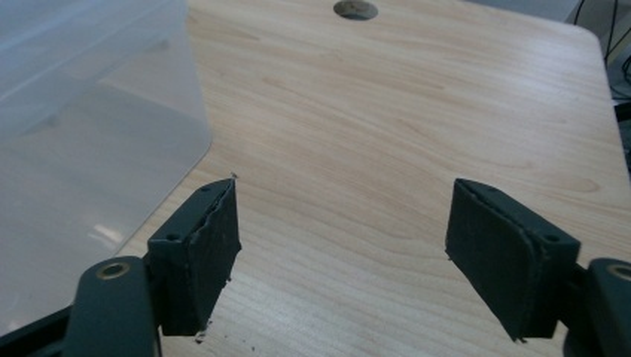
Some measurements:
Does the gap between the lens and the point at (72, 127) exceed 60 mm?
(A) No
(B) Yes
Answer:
B
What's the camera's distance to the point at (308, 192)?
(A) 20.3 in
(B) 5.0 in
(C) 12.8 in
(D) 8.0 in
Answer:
D
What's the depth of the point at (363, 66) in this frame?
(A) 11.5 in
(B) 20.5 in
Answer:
A
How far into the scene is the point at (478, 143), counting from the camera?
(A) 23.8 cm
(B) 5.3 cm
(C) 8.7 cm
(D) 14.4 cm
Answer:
A
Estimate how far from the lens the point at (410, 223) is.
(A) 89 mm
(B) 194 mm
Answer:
B
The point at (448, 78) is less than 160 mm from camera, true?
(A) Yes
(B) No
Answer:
B
